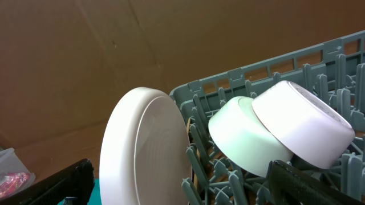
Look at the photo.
Question: If the hand keeps moving straight where it points, how far until the fingertips are level with the plate seen at <143, 148>?
Answer: 6.2 centimeters.

Question: Need the left-right offset of the plate seen at <143, 148> wrt the fingertips.
Answer: 3.4 centimeters left.

